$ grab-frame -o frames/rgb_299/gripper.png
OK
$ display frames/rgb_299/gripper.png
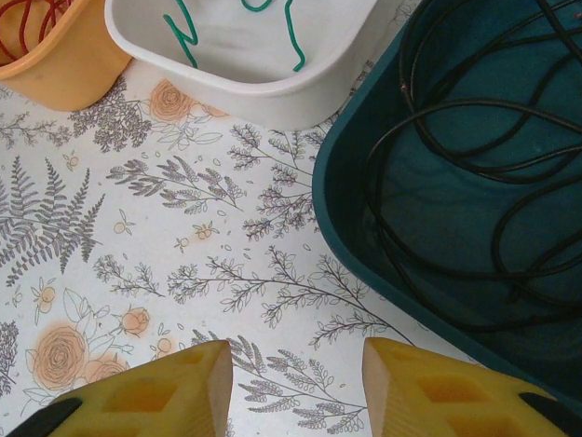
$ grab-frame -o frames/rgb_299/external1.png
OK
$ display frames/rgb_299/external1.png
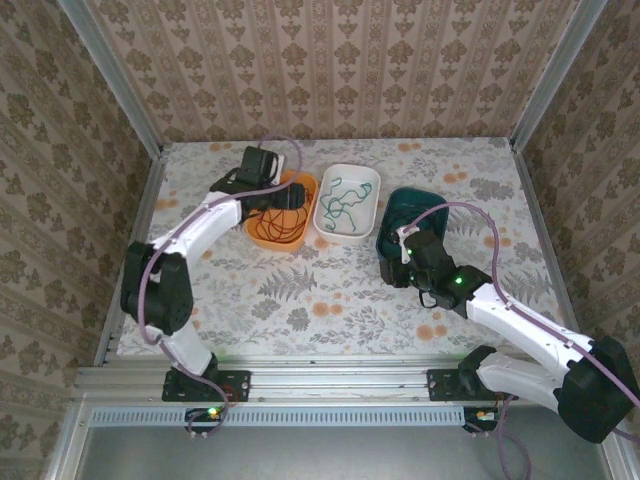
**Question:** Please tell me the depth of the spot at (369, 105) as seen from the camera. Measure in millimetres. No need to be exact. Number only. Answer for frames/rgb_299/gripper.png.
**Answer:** 167

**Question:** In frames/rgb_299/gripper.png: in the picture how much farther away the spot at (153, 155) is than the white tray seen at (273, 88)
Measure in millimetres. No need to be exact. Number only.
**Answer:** 87

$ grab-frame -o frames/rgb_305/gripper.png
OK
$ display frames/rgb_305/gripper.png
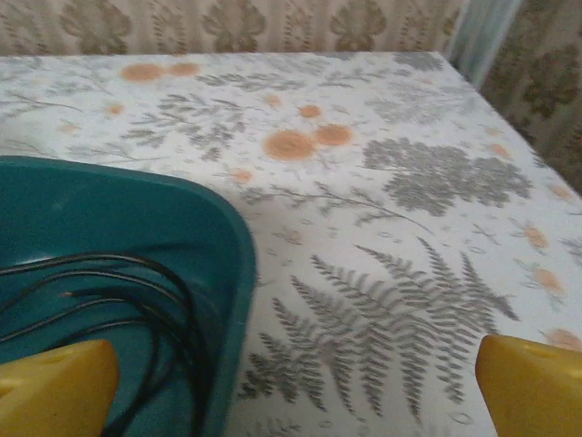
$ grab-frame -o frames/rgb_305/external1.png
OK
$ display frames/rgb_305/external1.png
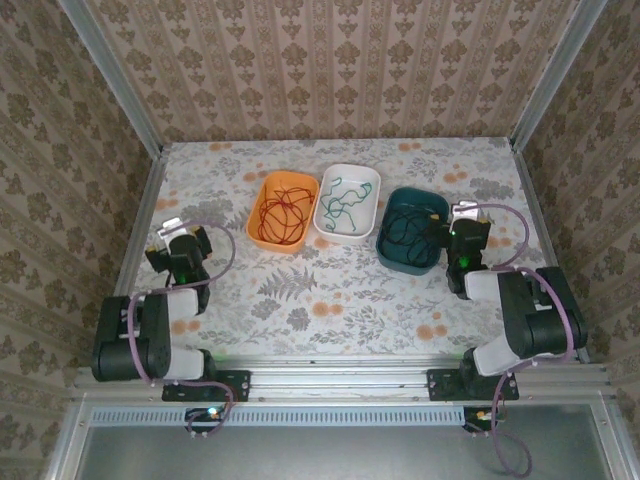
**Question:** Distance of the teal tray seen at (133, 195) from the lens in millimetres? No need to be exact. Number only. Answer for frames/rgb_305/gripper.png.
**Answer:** 166

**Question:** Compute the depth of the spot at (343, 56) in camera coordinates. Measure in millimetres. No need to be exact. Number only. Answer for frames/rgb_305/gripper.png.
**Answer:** 413

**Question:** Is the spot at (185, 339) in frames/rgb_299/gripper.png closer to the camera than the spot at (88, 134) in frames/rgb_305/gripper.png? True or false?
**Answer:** True

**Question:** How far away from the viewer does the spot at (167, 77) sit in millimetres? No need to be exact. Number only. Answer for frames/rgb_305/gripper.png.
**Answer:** 355

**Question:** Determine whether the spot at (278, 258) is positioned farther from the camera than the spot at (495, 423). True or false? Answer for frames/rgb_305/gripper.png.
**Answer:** True

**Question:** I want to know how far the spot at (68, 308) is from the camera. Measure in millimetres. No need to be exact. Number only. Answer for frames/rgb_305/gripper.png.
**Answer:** 182

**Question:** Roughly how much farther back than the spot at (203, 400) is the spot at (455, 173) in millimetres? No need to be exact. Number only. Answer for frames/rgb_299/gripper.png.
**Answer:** 137

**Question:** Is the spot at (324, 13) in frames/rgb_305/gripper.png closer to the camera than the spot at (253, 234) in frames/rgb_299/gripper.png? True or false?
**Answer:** False

